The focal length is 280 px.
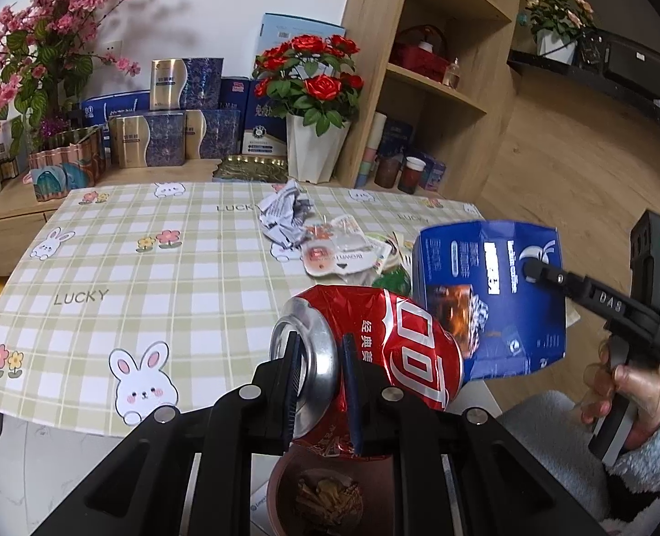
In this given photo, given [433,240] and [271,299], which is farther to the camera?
[271,299]

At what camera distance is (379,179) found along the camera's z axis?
878 mm

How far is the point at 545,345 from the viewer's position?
18.9cm

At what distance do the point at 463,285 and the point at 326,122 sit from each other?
50.1 cm

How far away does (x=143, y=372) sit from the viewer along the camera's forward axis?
0.231 metres

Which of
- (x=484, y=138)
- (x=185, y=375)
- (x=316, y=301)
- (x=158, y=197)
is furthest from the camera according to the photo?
(x=484, y=138)

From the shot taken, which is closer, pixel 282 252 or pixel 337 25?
pixel 282 252

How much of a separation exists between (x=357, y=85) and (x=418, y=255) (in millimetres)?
610

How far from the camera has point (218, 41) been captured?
65.0 centimetres

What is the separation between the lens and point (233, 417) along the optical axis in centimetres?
6.4

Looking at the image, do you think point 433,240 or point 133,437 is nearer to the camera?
point 133,437

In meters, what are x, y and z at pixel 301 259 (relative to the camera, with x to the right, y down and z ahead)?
(-0.045, -0.014, 0.442)

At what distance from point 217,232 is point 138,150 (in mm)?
501

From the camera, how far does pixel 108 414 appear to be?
181 mm

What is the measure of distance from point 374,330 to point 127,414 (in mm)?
248

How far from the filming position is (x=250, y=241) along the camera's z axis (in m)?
0.448

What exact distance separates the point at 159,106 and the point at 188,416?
0.867m

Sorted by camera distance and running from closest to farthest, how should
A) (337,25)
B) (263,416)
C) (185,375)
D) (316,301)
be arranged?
1. (263,416)
2. (316,301)
3. (185,375)
4. (337,25)

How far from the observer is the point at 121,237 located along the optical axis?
1.240ft

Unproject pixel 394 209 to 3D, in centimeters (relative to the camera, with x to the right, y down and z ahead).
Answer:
(16.6, -14.9, 69.5)

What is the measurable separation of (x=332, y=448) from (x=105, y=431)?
235 mm

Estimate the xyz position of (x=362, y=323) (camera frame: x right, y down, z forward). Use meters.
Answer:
(0.016, 0.026, 0.132)

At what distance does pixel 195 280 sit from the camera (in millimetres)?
352
